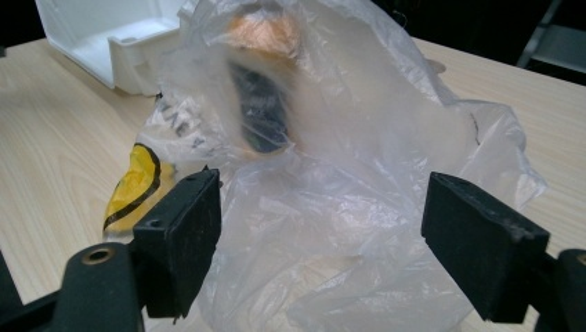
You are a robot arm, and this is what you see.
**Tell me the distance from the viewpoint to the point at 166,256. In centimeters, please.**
6.5 cm.

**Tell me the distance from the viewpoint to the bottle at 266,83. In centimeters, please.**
22.5 cm.

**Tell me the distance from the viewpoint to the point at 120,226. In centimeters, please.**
21.3 cm.

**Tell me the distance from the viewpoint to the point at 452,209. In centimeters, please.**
8.3 cm.

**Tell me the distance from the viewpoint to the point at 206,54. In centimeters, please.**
22.4 cm.

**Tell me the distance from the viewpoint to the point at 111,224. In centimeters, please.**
21.4 cm.

